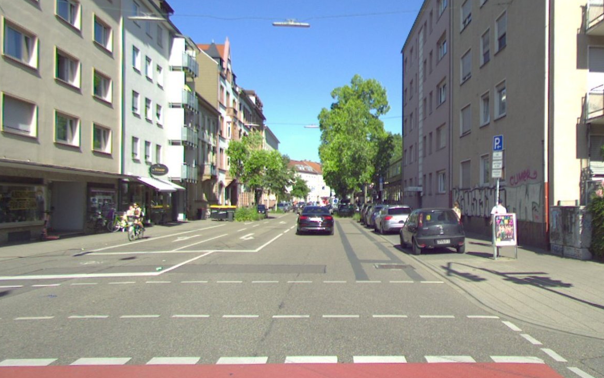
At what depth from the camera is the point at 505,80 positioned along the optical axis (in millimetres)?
19888

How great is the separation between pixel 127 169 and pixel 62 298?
24.9 meters

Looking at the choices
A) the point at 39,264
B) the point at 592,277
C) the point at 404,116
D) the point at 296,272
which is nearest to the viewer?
the point at 592,277

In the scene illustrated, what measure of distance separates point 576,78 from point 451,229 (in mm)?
6086

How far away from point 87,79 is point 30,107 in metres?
5.15

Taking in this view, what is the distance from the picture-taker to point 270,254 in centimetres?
1651

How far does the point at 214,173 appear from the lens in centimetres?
5215

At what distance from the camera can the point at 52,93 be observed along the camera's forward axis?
80.4ft

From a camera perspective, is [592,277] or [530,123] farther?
[530,123]

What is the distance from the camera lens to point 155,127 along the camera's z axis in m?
38.0

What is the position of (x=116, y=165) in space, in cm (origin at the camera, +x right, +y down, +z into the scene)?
(-1045, -127, 3136)

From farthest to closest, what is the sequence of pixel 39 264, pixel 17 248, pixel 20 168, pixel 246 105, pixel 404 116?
1. pixel 246 105
2. pixel 404 116
3. pixel 20 168
4. pixel 17 248
5. pixel 39 264

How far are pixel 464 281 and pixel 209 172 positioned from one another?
138 ft

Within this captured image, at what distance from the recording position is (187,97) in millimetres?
41167

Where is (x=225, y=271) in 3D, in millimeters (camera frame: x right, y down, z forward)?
(-1719, 1847, 12305)

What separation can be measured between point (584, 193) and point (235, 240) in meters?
13.9

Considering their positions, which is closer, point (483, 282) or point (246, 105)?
point (483, 282)

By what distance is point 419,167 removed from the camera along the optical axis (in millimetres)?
40313

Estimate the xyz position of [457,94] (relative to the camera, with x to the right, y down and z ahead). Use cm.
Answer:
(855, -506, 2768)

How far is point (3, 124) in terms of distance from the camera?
2134 centimetres

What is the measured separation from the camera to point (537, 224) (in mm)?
16837

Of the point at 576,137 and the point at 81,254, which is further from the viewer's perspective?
the point at 81,254

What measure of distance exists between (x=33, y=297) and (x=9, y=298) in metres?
0.39
